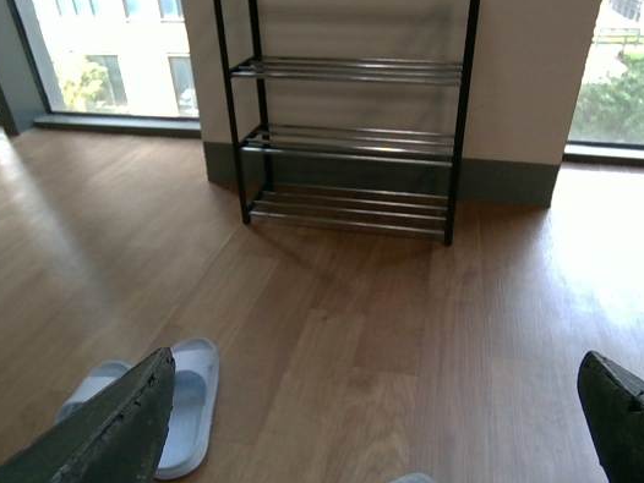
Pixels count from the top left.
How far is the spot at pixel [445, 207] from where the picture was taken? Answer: ~1.203 m.
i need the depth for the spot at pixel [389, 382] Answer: ~0.742 m.
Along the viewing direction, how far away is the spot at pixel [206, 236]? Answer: ~1.114 m.
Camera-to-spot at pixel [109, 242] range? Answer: ~1.093 m.
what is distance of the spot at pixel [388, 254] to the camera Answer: ~1.040 m.
